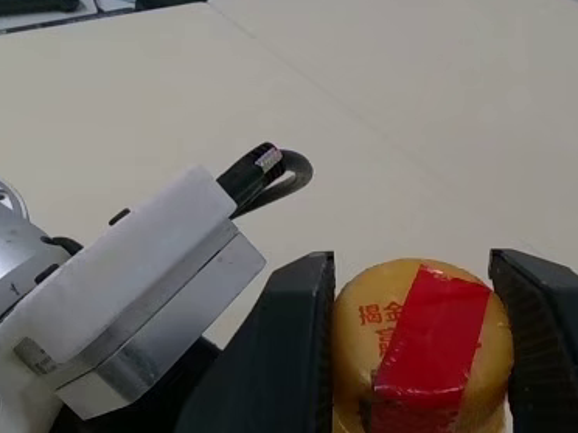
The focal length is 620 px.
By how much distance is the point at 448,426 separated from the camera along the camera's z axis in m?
0.077

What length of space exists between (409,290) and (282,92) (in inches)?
17.76

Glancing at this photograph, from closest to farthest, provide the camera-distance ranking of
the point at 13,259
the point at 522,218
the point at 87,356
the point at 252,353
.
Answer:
the point at 252,353, the point at 87,356, the point at 13,259, the point at 522,218

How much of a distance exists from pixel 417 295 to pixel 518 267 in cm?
1.5

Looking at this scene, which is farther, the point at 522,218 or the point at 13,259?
the point at 522,218

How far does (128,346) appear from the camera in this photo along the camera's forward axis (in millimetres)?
124

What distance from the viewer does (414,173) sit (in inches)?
16.60

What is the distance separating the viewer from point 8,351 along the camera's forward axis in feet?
0.440

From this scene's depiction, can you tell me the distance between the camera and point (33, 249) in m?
0.192

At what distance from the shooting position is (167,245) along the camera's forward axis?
0.396ft

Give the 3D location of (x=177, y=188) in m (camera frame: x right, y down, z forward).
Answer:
(-0.022, -0.006, 0.127)

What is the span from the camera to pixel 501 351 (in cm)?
7.9

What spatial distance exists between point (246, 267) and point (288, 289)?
0.192ft

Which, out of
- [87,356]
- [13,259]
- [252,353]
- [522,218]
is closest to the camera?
[252,353]

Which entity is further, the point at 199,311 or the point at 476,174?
the point at 476,174

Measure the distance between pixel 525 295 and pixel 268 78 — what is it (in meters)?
0.487

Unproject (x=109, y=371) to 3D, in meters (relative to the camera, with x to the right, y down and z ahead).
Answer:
(-0.035, 0.031, 0.126)

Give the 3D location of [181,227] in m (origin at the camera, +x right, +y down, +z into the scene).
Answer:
(-0.021, 0.002, 0.126)

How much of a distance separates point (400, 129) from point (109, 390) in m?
0.375

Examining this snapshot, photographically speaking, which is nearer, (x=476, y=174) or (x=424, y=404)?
(x=424, y=404)

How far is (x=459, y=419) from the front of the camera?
0.250 ft

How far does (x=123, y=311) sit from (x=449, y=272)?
6.3 cm

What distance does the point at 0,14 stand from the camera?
1.052m
